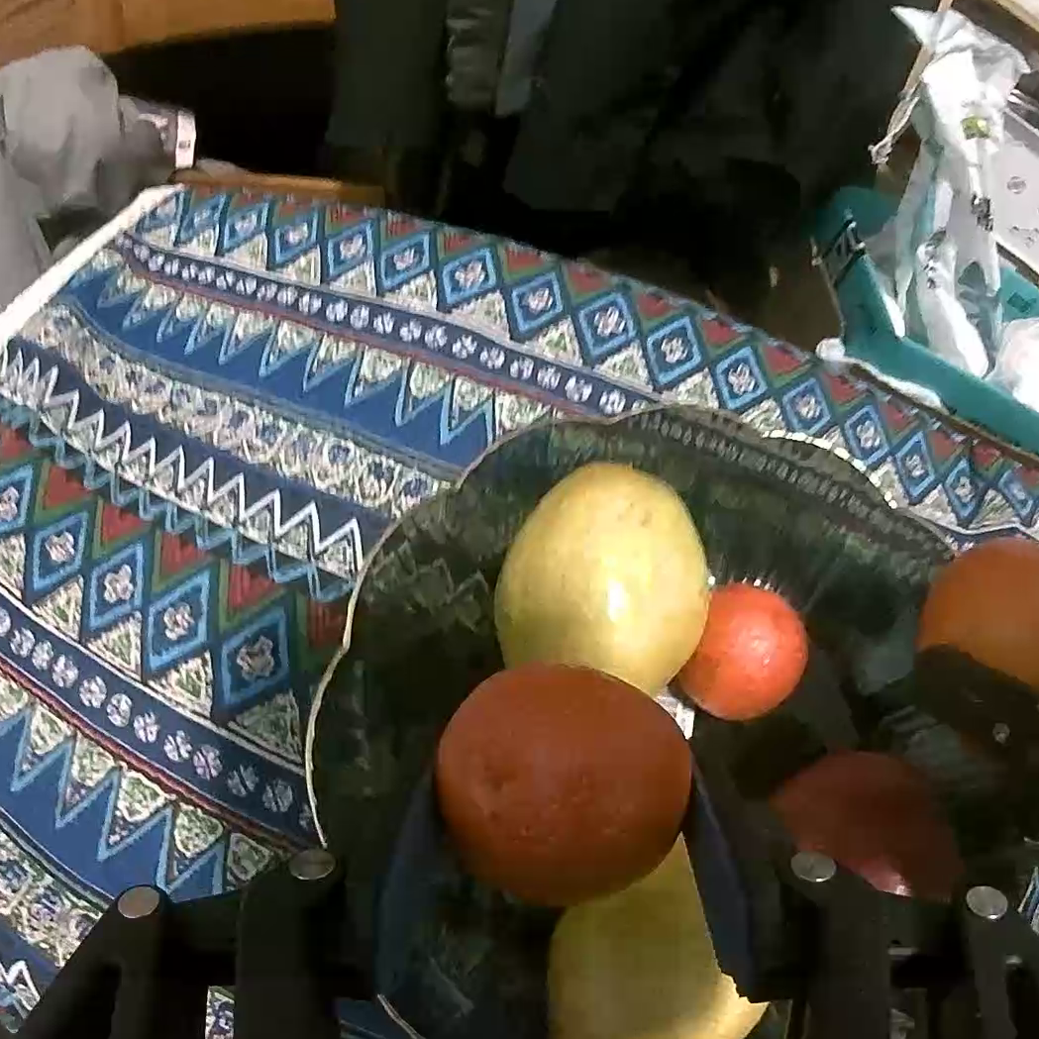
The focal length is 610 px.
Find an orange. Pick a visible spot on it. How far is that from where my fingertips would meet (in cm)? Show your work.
Where the fingertips would meet: pixel (557, 750), depth ≈ 13.1 cm
Orange: pixel (560, 771), depth ≈ 9.5 cm
Ahead = object depth − fingertip depth = 9.5 − 13.1 = -3.6 cm
Right of the fingertips ≈ 0.0 cm
Down from the fingertips ≈ -0.6 cm
Distance = √(ahead² + right² + down²) = √((-3.6)² + 0.0² + (-0.6)²) = 3.6 cm
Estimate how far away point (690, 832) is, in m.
0.10
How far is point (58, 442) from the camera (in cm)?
19.7
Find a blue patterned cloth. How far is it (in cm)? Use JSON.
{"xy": [53, 681], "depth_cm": 16.7}
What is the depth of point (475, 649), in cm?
20.5
